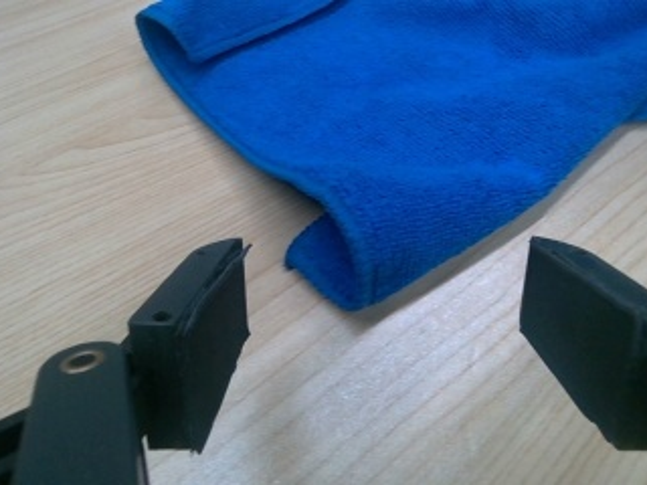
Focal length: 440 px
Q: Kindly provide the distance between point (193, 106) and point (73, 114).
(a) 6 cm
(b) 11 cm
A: a
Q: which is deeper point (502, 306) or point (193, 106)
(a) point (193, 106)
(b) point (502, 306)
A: a
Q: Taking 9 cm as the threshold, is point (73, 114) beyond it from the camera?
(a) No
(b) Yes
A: b
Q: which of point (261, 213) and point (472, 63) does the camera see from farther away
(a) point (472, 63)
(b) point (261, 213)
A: a
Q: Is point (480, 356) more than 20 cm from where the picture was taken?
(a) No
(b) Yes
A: a
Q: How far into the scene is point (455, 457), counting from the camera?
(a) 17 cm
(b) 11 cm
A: b
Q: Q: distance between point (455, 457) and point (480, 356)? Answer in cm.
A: 3 cm.
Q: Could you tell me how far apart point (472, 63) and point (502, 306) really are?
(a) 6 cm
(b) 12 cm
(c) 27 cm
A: b
